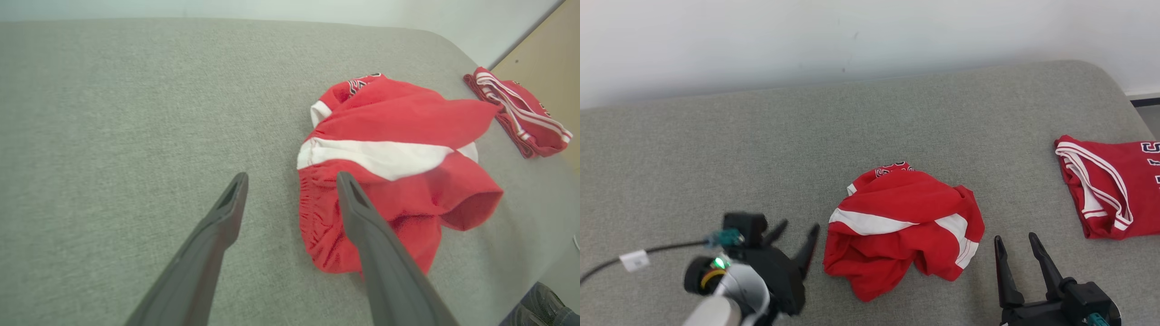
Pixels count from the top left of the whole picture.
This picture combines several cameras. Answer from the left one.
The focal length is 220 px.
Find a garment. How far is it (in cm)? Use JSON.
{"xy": [398, 167], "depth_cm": 15.2}
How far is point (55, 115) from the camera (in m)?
0.16
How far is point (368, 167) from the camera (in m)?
0.15
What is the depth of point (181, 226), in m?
0.15
